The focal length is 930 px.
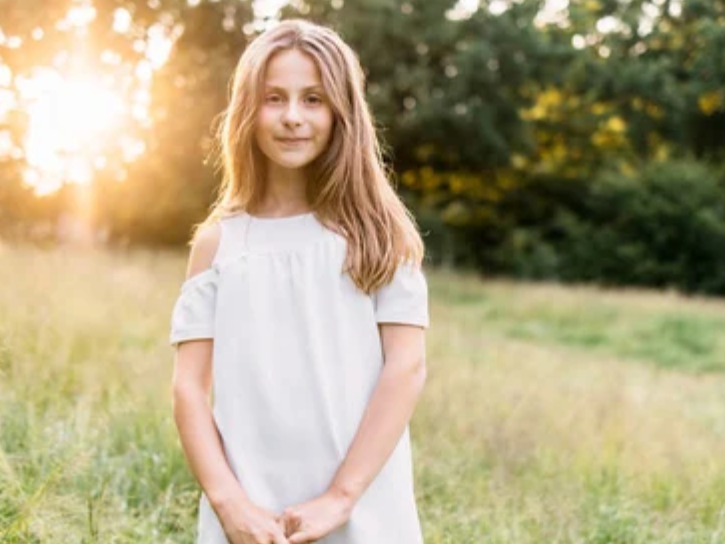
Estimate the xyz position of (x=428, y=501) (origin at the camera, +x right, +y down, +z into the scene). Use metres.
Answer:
(0.31, 1.08, 4.39)

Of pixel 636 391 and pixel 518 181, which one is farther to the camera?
pixel 518 181

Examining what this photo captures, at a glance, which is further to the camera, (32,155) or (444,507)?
(32,155)

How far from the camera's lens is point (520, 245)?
22.1 m

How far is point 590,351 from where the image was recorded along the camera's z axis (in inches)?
445

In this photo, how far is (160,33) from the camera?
15.9 m

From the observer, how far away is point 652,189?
19926 mm

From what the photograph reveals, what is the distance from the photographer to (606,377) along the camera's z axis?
27.8 feet

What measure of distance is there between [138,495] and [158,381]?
1.37 meters

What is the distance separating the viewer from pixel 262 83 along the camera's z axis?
206 cm

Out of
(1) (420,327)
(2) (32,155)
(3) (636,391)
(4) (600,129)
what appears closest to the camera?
(1) (420,327)

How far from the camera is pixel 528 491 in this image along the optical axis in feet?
15.0

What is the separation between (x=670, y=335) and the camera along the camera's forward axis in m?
12.2

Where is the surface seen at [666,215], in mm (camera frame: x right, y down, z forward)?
(6355, -1191, 19345)

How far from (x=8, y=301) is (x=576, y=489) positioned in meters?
3.79

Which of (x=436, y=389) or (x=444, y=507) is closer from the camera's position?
(x=444, y=507)

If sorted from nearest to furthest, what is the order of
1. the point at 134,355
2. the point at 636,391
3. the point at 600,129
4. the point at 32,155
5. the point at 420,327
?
the point at 420,327 → the point at 134,355 → the point at 636,391 → the point at 32,155 → the point at 600,129

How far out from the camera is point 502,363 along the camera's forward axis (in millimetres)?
8543

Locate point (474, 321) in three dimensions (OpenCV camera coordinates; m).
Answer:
(1.54, 0.68, 12.78)

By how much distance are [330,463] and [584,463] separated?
3494 millimetres

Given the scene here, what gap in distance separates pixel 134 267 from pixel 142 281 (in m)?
1.41

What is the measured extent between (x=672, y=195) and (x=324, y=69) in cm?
1862

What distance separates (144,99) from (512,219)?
33.4 feet
